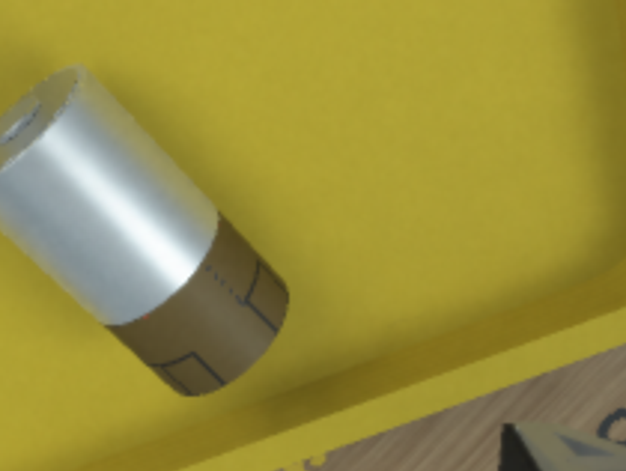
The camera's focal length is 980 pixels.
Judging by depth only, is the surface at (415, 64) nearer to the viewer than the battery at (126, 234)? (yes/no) No.
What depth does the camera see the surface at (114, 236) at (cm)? It's roughly 13.7 cm from the lens.
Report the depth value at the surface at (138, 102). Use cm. Maybe 15.6 cm.
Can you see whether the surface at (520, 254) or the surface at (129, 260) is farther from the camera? The surface at (520, 254) is further.
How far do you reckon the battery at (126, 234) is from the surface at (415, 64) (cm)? 5.8 cm
